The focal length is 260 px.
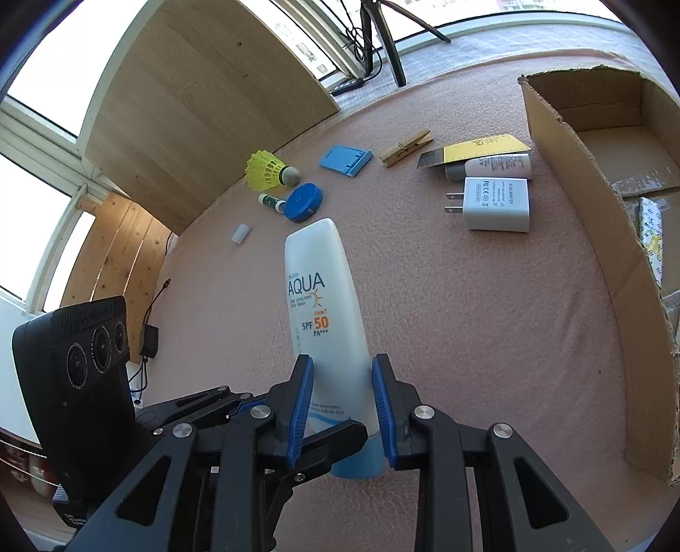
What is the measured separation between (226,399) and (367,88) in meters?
0.472

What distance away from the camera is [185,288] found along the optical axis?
0.442 meters

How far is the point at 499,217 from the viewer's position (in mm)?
141

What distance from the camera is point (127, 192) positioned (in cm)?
48.4

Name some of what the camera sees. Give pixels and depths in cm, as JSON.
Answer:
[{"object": "sunscreen tube", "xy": [327, 305], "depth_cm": 12.5}]

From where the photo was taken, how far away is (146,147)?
386mm

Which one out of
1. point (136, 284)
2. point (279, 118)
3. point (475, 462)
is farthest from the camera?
point (136, 284)

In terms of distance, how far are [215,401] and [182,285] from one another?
0.406 m

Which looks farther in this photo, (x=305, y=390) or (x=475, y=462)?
(x=305, y=390)

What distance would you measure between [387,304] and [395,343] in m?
0.030

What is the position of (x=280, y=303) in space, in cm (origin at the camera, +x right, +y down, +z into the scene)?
(-6.1, 0.9, 25.7)

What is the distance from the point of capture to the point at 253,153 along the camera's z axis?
425 millimetres

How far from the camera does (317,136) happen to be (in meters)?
0.348

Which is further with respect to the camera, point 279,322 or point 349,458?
point 279,322

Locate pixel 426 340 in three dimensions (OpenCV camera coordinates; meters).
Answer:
(0.055, 0.030, 0.163)

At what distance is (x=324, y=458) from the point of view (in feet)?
0.308

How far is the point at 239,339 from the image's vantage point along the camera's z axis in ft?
0.917

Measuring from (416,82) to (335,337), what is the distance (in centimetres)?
37.8
